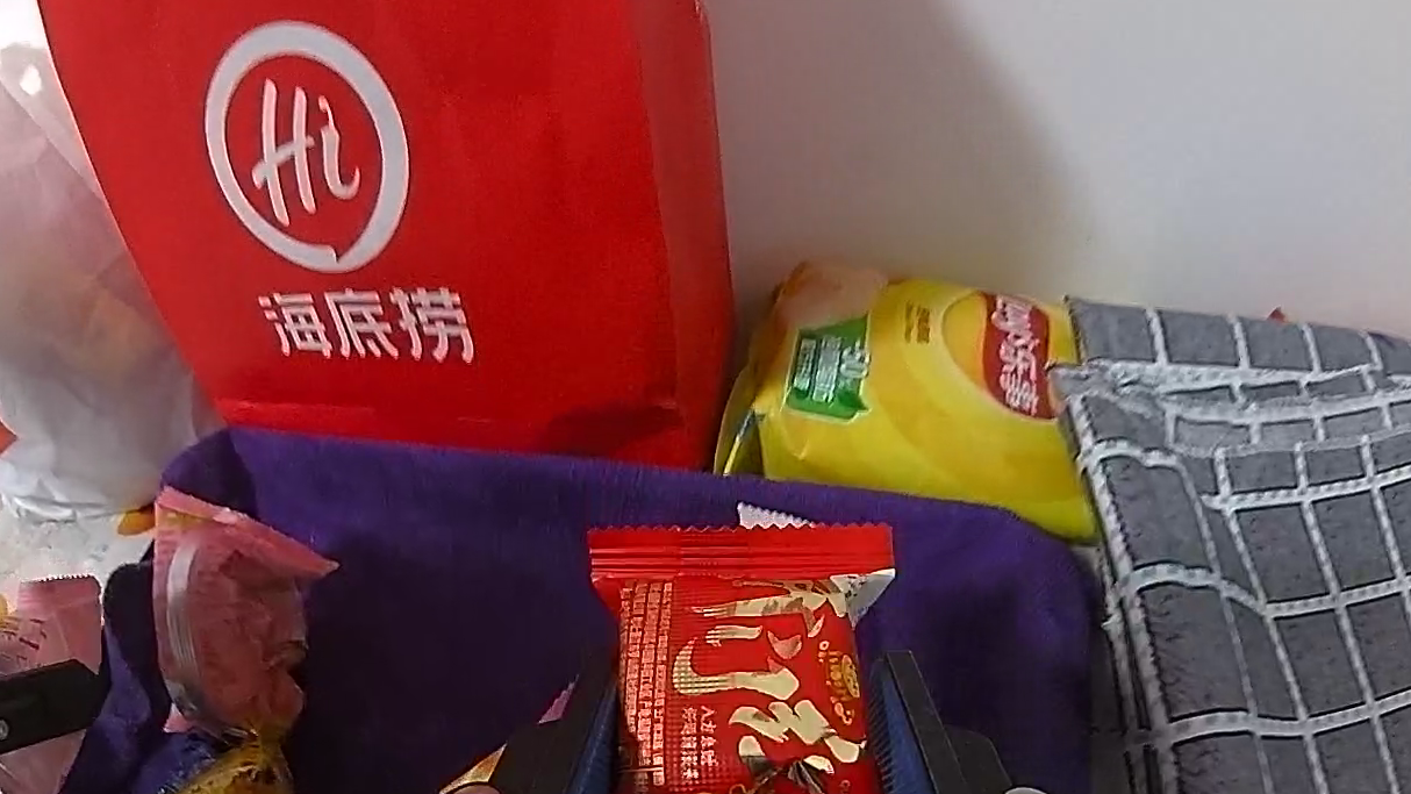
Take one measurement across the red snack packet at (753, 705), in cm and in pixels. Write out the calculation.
Actual size: about 3.5 cm
Endpoints: (622, 709), (865, 703)
Size in the image = sqrt((865 - 622)^2 + (709 - 703)^2) = 243 px
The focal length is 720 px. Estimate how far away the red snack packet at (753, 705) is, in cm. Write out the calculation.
Depth = focal length * actual size / size in the image = 720 * 3.5 / 243 = 10.4 cm
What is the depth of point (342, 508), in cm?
25.7
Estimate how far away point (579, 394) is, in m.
0.22
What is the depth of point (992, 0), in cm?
21.4
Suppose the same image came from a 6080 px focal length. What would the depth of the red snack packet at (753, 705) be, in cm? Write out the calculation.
Depth = focal length * actual size / size in the image = 6080 * 3.5 / 243 = 87.6 cm
